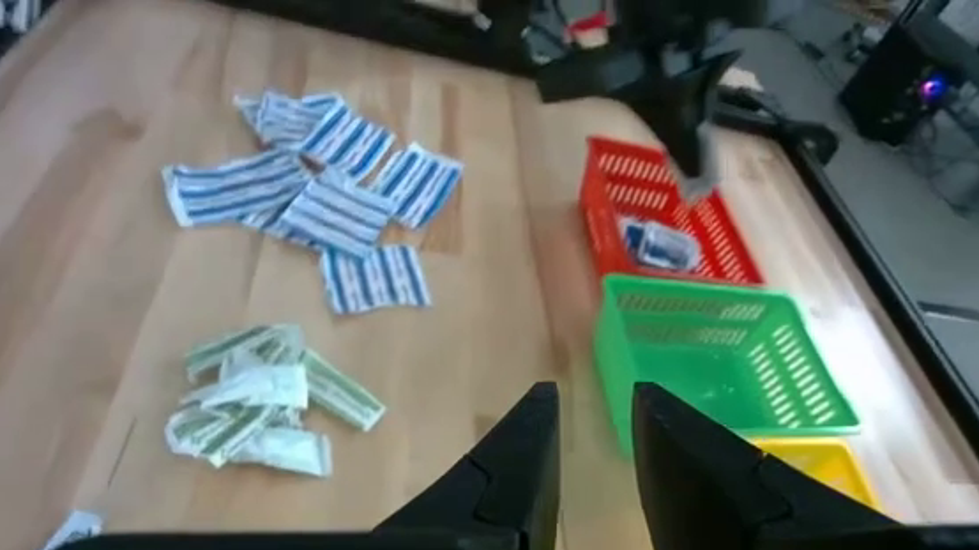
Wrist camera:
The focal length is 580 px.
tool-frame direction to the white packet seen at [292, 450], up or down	down
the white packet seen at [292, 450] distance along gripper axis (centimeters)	14.2
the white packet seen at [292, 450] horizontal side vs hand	left
